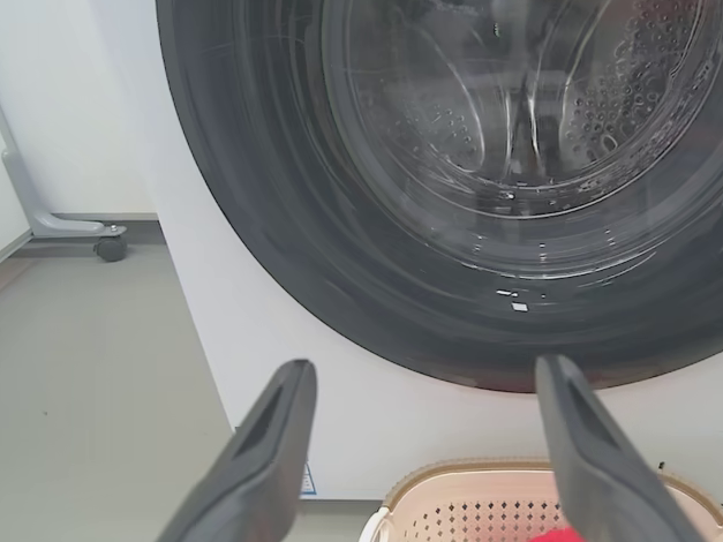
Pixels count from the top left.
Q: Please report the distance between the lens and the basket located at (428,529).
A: It's about 435 mm away.
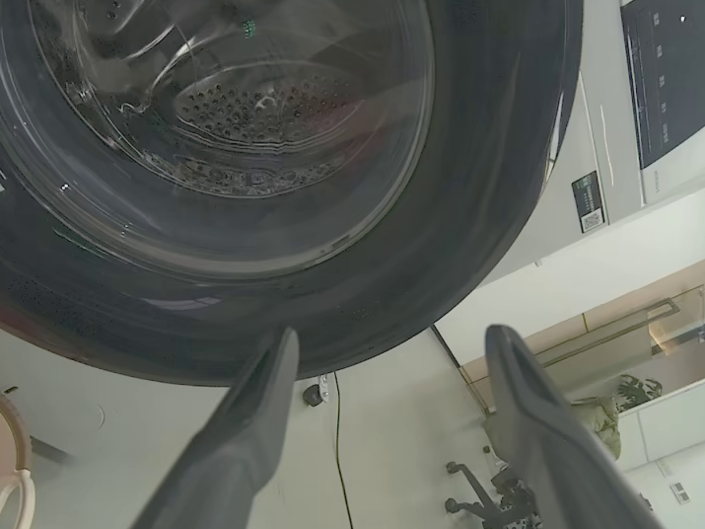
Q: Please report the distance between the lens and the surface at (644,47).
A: It's about 347 mm away.
